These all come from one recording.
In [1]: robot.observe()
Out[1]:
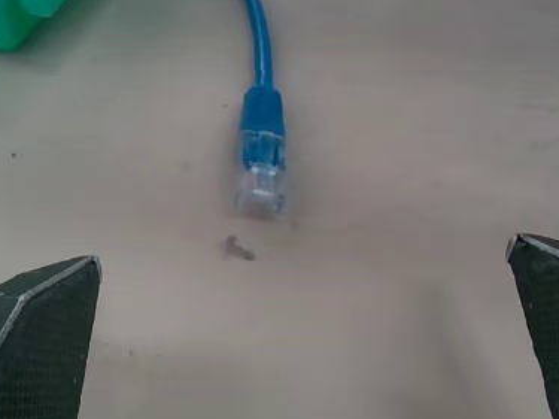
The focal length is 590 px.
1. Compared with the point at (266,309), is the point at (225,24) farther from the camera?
Yep
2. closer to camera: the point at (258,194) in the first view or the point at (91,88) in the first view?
The point at (258,194) in the first view
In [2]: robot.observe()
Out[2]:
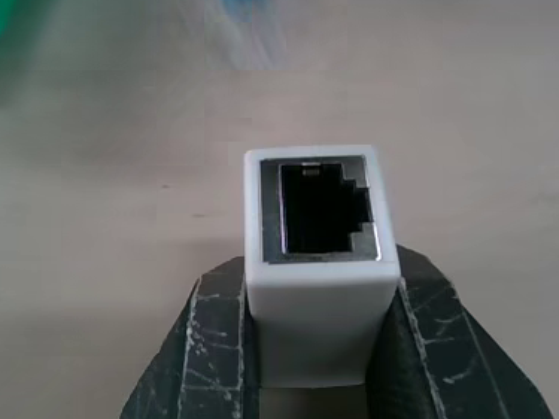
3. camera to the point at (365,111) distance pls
About 0.129 m
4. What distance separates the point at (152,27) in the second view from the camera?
About 0.143 m
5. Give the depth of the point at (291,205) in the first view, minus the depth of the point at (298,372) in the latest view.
0.049 m
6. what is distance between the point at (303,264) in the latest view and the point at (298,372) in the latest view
About 0.021 m
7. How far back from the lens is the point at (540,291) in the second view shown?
About 0.104 m
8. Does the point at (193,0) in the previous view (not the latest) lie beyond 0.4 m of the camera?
Nope
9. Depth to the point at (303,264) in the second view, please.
About 0.073 m
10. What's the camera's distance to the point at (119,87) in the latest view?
About 0.133 m
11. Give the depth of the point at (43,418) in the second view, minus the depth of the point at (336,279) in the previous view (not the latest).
-0.032 m
